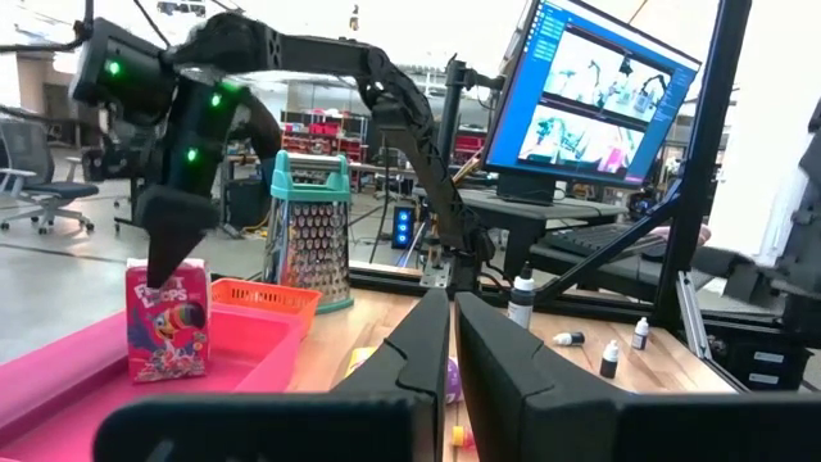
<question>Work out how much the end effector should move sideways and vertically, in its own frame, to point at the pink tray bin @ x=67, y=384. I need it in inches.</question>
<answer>left by 12 inches and down by 7 inches</answer>
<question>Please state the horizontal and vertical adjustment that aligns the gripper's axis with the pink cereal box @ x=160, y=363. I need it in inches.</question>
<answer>left by 10 inches and down by 8 inches</answer>
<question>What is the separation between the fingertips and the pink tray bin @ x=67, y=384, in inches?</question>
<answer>16 inches</answer>
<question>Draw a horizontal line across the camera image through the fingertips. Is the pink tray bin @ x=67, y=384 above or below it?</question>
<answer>below</answer>
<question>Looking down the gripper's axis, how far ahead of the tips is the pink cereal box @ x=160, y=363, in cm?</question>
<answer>24 centimetres</answer>
